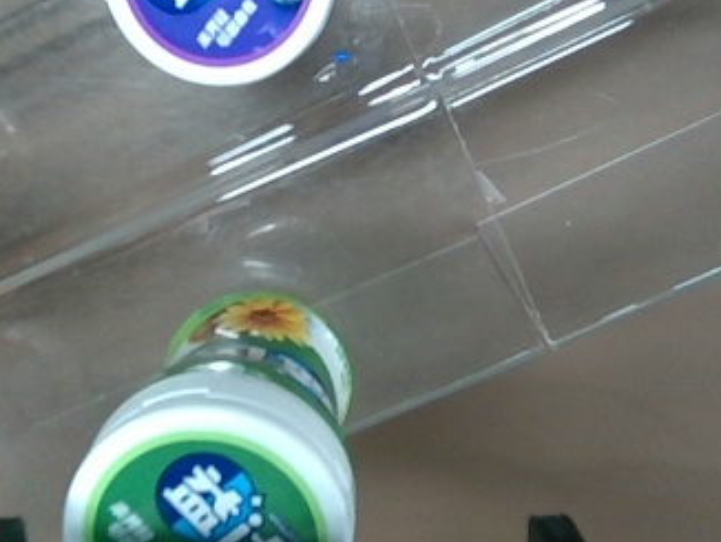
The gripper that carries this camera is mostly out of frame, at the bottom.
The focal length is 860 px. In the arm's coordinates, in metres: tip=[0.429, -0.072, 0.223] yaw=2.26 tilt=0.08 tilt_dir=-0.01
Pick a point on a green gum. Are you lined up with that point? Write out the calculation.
Green gum: at (215, 507)
Going straight down, the gripper lands at: (287, 520)
Offset right in the picture: about -0.013 m
Offset up in the picture: about 0.003 m
Picture right, in the arm's axes = (cos(yaw), sin(yaw)) = (cos(2.26), sin(2.26)) = (-0.636, 0.772)
Picture up, in the arm's axes = (-sin(yaw), cos(yaw)) = (-0.772, -0.636)
Move = offset right * picture right + offset up * picture up = -0.013 * (-0.636, 0.772) + 0.003 * (-0.772, -0.636) = (0.006, -0.012) m
New position = tip + move = (0.429, -0.072) + (0.006, -0.012) = (0.435, -0.084) m
Length of the move = sqrt(0.006^2 + (-0.012)^2) = 0.013 m
Lined up (within 0.02 m)? 0.013 < 0.02, so yes
